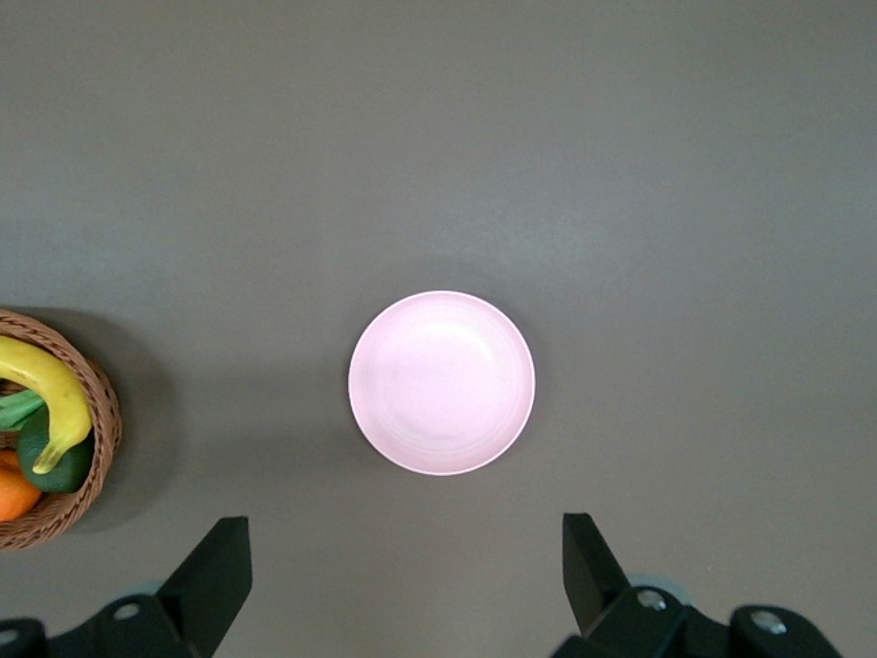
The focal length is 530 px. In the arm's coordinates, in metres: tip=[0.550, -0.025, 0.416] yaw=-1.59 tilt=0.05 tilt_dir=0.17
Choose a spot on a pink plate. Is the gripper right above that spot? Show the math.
Pink plate: at (443, 377)
Spot straight below the gripper: (432, 362)
Gap right in the image ~ 0.011 m
Gap up in the image ~ -0.017 m
Image right, in the arm's axes = (cos(yaw), sin(yaw)) = (cos(-1.59), sin(-1.59)) = (-0.019, -1.000)
Image up, in the arm's axes = (-sin(yaw), cos(yaw)) = (1.000, -0.019)
Move = gap right * image right + gap up * image up = 0.011 * (-0.019, -1.000) + (-0.017) * (1.000, -0.019) = (-0.017, -0.011) m
New position = tip + move = (0.550, -0.025) + (-0.017, -0.011) = (0.533, -0.036) m
Length of the move = sqrt((-0.017)**2 + (-0.011)**2) = 0.02025 m
Lined up (within 0.02 m)? 0.02025 >= 0.02, so no
